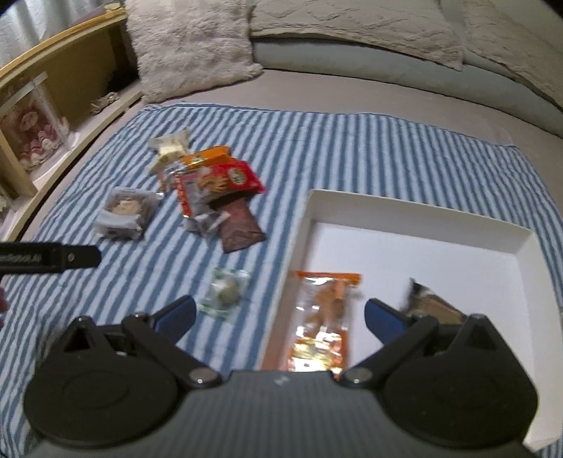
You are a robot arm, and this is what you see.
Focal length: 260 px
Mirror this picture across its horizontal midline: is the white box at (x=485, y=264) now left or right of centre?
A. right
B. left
A
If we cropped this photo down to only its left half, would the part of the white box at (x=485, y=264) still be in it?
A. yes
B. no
B
